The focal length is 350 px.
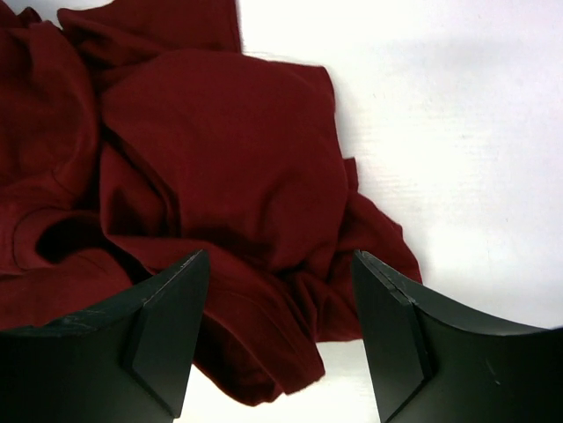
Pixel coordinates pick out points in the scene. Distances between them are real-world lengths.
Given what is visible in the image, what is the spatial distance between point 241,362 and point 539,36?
0.29 metres

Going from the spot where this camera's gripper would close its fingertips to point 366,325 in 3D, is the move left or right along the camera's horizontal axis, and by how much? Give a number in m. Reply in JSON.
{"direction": "right", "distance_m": 0.032}

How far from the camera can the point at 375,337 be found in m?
0.11

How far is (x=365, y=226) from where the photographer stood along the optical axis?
0.715ft

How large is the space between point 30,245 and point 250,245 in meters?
0.12

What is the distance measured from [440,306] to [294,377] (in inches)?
4.38

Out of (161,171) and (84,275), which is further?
(84,275)

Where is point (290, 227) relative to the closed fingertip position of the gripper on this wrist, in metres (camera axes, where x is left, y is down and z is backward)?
(-0.007, -0.011, -0.046)

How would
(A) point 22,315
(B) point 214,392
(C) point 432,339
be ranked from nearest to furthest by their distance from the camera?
(C) point 432,339, (A) point 22,315, (B) point 214,392

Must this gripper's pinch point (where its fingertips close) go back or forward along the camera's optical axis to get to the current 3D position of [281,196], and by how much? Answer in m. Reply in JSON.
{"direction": "forward", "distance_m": 0.046}

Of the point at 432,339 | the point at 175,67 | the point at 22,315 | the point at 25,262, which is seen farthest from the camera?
the point at 22,315

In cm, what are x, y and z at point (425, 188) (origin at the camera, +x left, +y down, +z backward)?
(-9.9, -1.5, -23.3)

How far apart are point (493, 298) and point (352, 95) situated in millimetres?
167

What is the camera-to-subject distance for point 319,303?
201 mm

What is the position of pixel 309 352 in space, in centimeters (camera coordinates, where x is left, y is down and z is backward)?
(-1.5, 7.2, -17.3)

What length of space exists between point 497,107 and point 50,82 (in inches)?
11.19

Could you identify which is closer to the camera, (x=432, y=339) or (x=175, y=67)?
(x=432, y=339)

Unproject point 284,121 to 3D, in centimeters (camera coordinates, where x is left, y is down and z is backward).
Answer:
(-0.4, -5.2, -20.2)

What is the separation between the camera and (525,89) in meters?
0.22

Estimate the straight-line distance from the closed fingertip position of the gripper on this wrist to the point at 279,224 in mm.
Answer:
49

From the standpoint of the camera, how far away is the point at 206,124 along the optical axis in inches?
7.93

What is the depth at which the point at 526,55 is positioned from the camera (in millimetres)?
219

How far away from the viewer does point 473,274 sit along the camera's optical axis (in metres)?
0.23

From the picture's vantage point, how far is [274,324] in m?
0.18

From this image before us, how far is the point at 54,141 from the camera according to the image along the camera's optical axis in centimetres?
21.6

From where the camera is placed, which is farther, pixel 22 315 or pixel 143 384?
pixel 22 315

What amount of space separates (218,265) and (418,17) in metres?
0.20
